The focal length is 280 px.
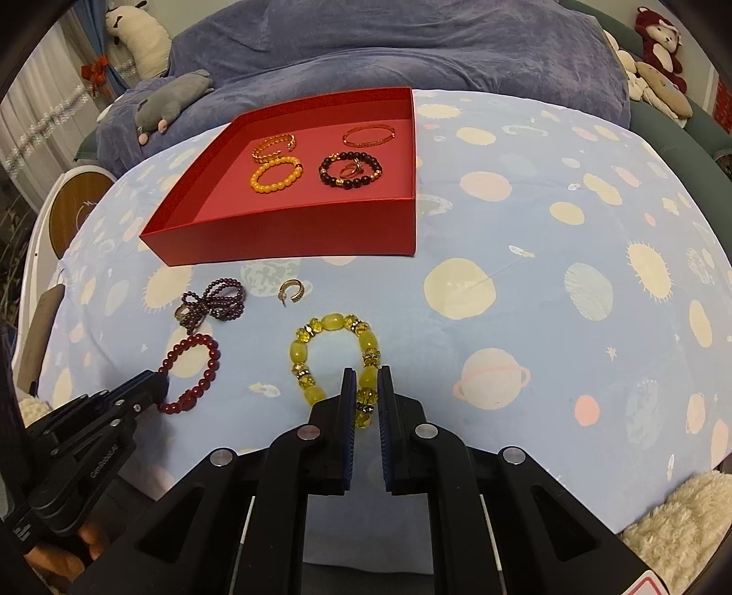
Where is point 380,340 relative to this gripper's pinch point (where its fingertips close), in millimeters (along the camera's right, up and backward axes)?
(6, 18, -36)

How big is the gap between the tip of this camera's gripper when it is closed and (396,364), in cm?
3.1

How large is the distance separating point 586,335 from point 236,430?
228 millimetres

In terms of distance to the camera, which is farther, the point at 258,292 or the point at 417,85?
the point at 417,85

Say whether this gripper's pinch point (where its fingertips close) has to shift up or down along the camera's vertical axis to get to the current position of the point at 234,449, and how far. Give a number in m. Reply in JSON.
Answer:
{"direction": "down", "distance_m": 0.048}

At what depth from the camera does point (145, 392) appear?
0.467 ft

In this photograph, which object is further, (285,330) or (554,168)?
(554,168)

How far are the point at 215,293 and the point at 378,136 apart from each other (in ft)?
0.806

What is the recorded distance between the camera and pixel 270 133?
331 millimetres

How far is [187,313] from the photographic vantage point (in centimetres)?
19.1

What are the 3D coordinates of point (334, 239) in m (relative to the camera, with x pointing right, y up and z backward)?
(-0.022, 0.045, -0.184)

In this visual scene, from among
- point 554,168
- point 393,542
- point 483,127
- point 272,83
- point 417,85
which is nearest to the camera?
point 393,542

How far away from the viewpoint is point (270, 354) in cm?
17.0

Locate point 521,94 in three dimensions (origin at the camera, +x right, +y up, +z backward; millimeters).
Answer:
(486, 672, -601)

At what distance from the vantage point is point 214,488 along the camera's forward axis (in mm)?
50

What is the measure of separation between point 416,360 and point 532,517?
116 millimetres

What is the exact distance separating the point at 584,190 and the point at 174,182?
0.548 m

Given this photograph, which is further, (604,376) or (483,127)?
(483,127)

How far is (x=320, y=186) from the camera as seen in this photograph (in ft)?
0.819

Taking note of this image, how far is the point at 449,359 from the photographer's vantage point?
0.500 ft

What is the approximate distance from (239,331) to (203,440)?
0.079 metres

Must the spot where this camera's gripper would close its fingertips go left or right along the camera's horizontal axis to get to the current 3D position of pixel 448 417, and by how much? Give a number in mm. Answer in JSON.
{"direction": "right", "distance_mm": 41}

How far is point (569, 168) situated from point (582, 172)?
0.017 m

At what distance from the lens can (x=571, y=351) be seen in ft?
0.460

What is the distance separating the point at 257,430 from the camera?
14.6 cm

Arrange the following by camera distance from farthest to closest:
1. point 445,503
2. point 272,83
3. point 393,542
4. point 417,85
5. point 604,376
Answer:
point 272,83 > point 417,85 > point 604,376 > point 393,542 > point 445,503

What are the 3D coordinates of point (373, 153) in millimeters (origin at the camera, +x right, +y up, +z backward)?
(6, 163, -268)
